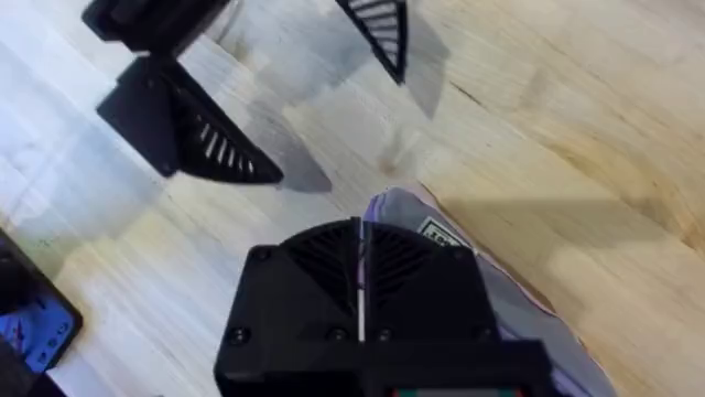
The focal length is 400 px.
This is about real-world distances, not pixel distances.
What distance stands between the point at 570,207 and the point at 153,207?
35.7cm

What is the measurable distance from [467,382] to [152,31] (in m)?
0.207

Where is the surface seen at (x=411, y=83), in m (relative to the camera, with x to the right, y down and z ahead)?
(0.044, -0.089, 0.328)

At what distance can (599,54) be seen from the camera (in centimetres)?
29.8

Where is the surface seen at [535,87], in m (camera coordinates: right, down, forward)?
(0.136, -0.080, 0.306)

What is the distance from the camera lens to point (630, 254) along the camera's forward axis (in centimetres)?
28.8

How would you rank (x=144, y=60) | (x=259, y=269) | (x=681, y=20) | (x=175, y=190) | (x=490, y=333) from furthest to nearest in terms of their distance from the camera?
(x=175, y=190) → (x=681, y=20) → (x=144, y=60) → (x=259, y=269) → (x=490, y=333)

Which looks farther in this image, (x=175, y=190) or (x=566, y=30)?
(x=175, y=190)

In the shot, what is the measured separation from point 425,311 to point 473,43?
26.0 cm

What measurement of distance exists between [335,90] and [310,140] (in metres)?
0.047

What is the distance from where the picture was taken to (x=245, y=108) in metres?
0.360

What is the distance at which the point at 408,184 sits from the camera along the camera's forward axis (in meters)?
0.325

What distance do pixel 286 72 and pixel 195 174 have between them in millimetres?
154

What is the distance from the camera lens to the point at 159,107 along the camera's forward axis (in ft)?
0.707

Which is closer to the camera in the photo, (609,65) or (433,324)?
(433,324)

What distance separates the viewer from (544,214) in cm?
30.2

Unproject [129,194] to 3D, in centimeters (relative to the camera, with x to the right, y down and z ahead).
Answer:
(-21.7, 0.2, 38.3)

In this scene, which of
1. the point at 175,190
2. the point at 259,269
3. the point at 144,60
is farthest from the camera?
the point at 175,190

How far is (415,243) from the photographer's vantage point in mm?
155

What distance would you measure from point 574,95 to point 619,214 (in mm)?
93

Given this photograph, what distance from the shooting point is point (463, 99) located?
0.318m

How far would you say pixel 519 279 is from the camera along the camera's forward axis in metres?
0.304

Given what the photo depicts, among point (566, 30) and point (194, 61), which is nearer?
point (566, 30)
